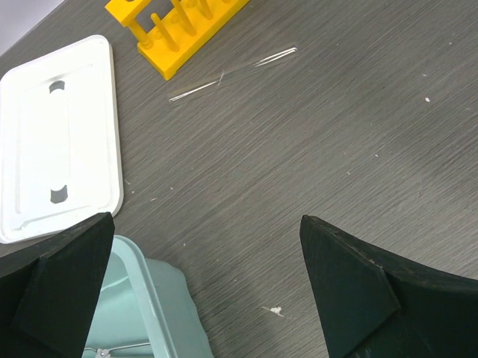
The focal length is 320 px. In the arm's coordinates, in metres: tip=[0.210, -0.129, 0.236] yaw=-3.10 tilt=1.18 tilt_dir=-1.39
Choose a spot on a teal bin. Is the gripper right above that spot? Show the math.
Teal bin: at (146, 324)
Going straight down, the gripper lands at: (270, 251)
Error right in the image ≈ -0.073 m
Error up in the image ≈ -0.059 m
Image right, in the arm's axes = (cos(yaw), sin(yaw)) = (cos(-3.10), sin(-3.10)) = (-0.999, -0.042)
Image up, in the arm's axes = (-sin(yaw), cos(yaw)) = (0.042, -0.999)
Move = error right · image right + error up · image up = -0.073 · (-0.999, -0.042) + (-0.059) · (0.042, -0.999) = (0.070, 0.062) m
New position = tip + move = (0.210, -0.129) + (0.070, 0.062) = (0.280, -0.067) m
Distance to move = √(0.070² + 0.062²) = 0.094 m
Lined up (within 0.02 m)? 0.094 ≥ 0.02, so no
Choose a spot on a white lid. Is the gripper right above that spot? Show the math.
White lid: at (58, 184)
Going straight down, the gripper lands at: (270, 251)
Error right in the image ≈ -0.297 m
Error up in the image ≈ 0.099 m
Image right, in the arm's axes = (cos(yaw), sin(yaw)) = (cos(-3.10), sin(-3.10)) = (-0.999, -0.042)
Image up, in the arm's axes = (-sin(yaw), cos(yaw)) = (0.042, -0.999)
Move = error right · image right + error up · image up = -0.297 · (-0.999, -0.042) + 0.099 · (0.042, -0.999) = (0.301, -0.086) m
New position = tip + move = (0.210, -0.129) + (0.301, -0.086) = (0.511, -0.215) m
Distance to move = √(0.301² + (-0.086)²) = 0.313 m
Lined up (within 0.02 m)? 0.313 ≥ 0.02, so no
